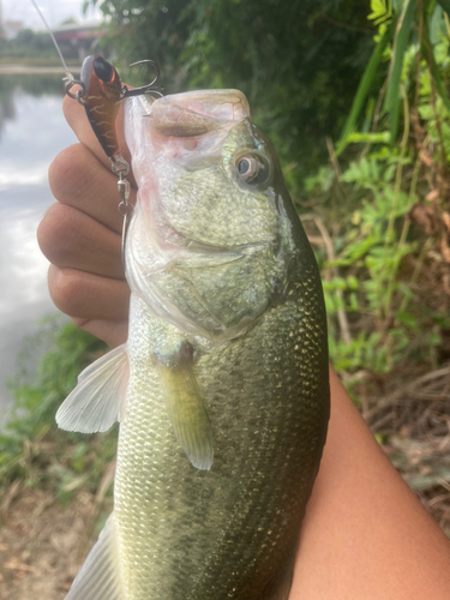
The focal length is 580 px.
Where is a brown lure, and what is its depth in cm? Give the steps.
Location: (105, 117)
Edges: (97, 54), (124, 268)
Size in pixels = √((124 - 97)² + (268 - 54)²) = 216 px
True size ≈ 7.2 cm
Depth = focal length × true size / size in pixels = 580 × 7.2 / 216 = 19.3 cm
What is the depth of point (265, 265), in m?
0.211
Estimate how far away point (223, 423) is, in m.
0.203
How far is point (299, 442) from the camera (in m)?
0.209
